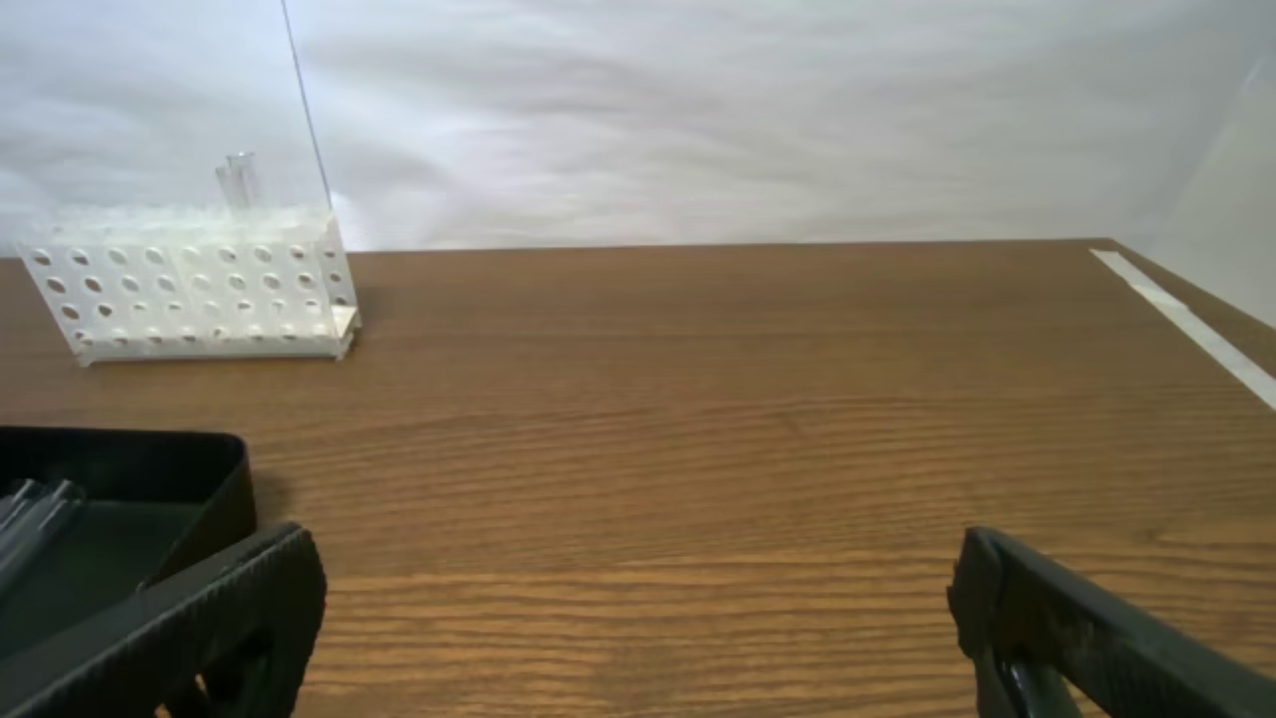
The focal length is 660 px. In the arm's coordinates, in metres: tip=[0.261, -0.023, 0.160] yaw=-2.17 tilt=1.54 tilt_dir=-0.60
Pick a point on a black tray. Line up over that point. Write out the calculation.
Black tray: pixel (166, 481)
Where the gripper would land: below the picture
Gap right in the picture ≈ -0.241 m
Gap up in the picture ≈ 0.179 m
Picture right, in the arm's axes = (cos(yaw), sin(yaw)) = (cos(-2.17), sin(-2.17)) = (-0.564, -0.826)
Picture up, in the arm's axes = (-sin(yaw), cos(yaw)) = (0.826, -0.564)
Move = gap right × picture right + gap up × picture up = -0.241 × (-0.564, -0.826) + 0.179 × (0.826, -0.564) = (0.284, 0.098) m
Goal = tip + move = (0.261, -0.023) + (0.284, 0.098) = (0.545, 0.075) m
Length of the move = √(0.284² + 0.098²) = 0.300 m
Lined up before the move (within 0.02 m)? 0.300 ≥ 0.02, so no
